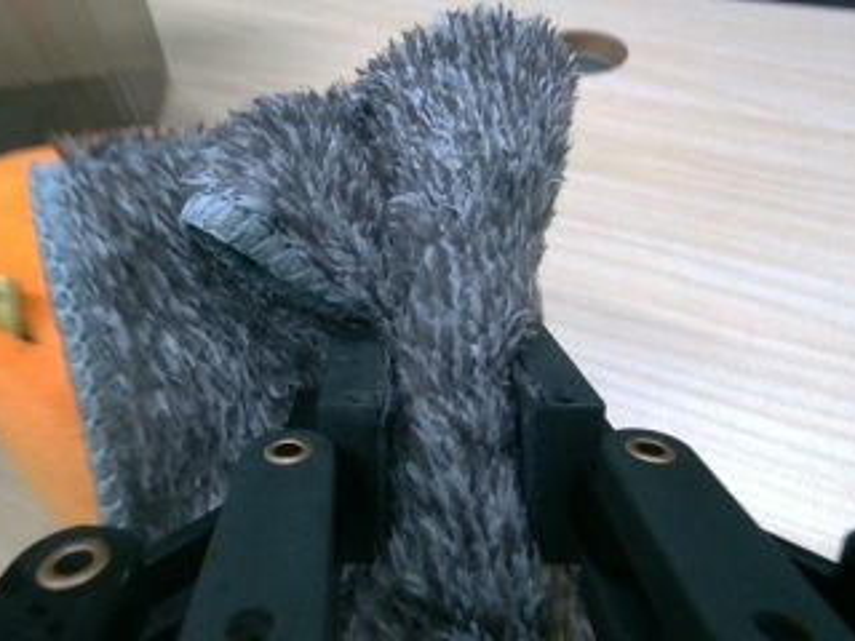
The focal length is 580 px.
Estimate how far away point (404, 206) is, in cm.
9.2
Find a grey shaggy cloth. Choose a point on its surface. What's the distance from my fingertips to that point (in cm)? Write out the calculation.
Where the fingertips would meet: pixel (429, 364), depth ≈ 11.2 cm
Grey shaggy cloth: pixel (354, 206), depth ≈ 9.5 cm
Ahead = object depth - fingertip depth = 9.5 - 11.2 = -1.7 cm
Right of the fingertips ≈ -1.4 cm
Down from the fingertips ≈ -2.7 cm
Distance = √(ahead² + right² + down²) = √((-1.7)² + (-1.4)² + (-2.7)²) = 3.5 cm
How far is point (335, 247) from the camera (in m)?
0.092
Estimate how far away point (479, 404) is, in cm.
8.2
